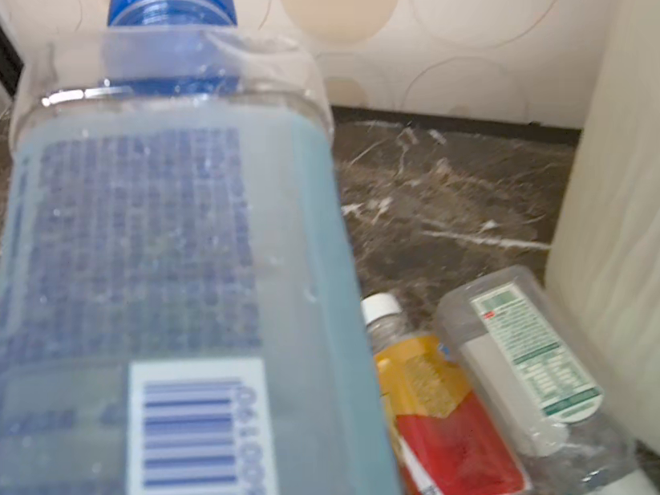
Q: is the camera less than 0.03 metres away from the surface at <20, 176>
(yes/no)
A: No.
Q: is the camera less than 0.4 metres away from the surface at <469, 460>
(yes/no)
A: Yes.
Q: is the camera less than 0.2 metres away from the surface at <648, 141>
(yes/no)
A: No.
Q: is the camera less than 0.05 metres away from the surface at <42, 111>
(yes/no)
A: No.
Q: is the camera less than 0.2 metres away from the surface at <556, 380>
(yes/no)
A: No.
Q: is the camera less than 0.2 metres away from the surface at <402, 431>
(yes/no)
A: No.
